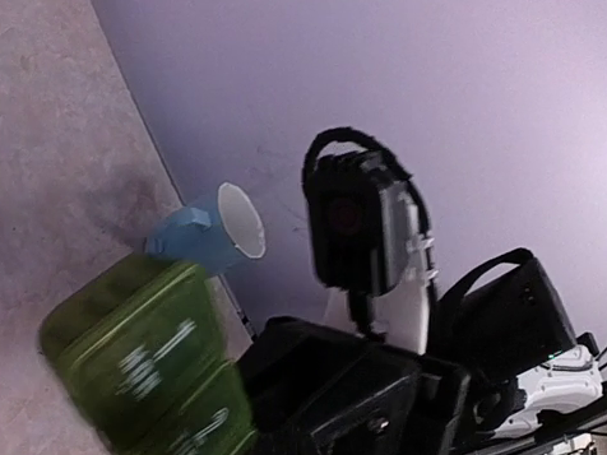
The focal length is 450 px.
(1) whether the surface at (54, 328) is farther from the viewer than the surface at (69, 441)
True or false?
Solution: false
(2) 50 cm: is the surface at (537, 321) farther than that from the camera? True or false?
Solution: false
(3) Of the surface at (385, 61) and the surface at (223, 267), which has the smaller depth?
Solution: the surface at (223, 267)
